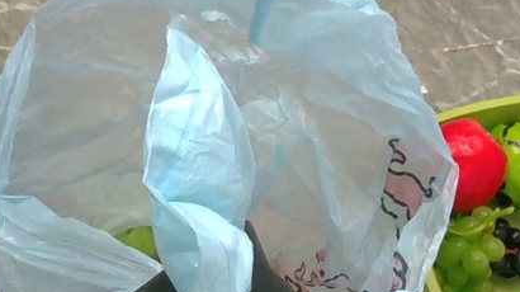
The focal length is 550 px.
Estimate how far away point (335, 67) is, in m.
0.247
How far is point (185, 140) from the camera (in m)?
0.093
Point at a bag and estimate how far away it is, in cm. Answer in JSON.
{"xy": [204, 104], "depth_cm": 9.6}
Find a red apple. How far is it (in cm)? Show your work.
Location: (476, 151)
Edges: (471, 120), (483, 205)
Size in pixels = sqrt((483 - 471)^2 + (205 - 120)^2) = 86 px
Physical size ≈ 7.1 cm
Distance from the camera = focal length * physical size / size in pixels = 550 * 7.1 / 86 = 45.4 cm
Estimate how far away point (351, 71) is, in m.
0.245
